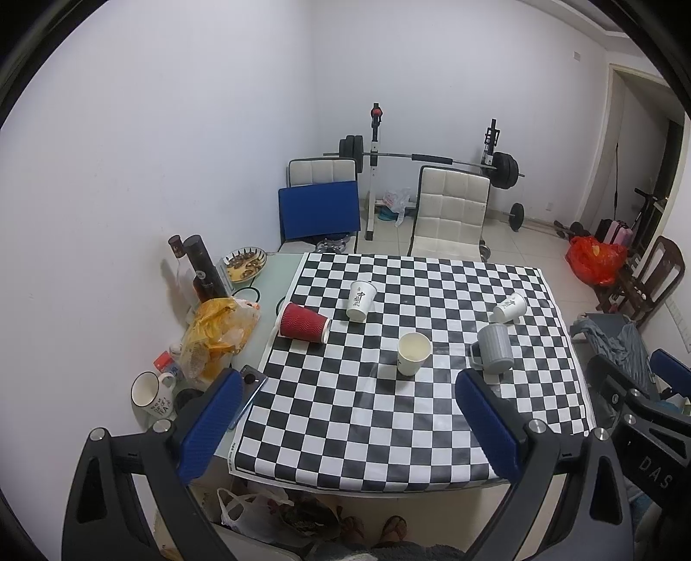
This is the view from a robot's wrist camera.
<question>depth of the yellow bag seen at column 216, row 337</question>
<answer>Close to 46.1 centimetres.</answer>
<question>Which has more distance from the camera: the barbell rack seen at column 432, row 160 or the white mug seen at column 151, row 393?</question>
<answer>The barbell rack lies farther out.</answer>
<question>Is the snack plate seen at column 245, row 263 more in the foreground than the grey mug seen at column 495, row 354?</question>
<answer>No.</answer>
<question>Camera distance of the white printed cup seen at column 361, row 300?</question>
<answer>Roughly 68.3 centimetres from the viewpoint.</answer>
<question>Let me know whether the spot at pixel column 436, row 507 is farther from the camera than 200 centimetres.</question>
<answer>No.</answer>
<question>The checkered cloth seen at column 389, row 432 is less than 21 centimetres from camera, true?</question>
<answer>No.</answer>
